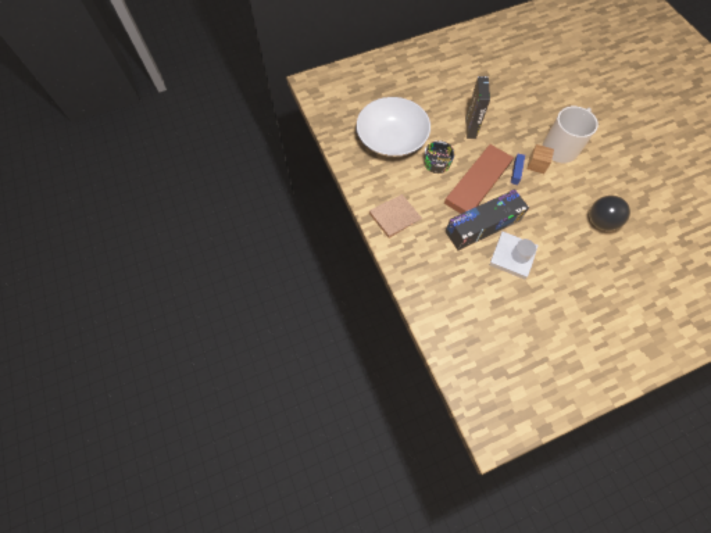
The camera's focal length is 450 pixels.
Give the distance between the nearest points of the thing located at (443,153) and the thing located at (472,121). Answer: 0.066 m
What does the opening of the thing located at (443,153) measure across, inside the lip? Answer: 0.062 m
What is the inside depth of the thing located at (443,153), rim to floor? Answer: 0.028 m
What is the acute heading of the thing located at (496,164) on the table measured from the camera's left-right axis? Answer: 52 degrees
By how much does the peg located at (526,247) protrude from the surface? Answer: 0.033 m
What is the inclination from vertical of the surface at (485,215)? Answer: 90 degrees
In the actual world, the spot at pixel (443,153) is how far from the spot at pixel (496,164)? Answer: 0.118 m
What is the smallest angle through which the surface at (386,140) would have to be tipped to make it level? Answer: 1 degree
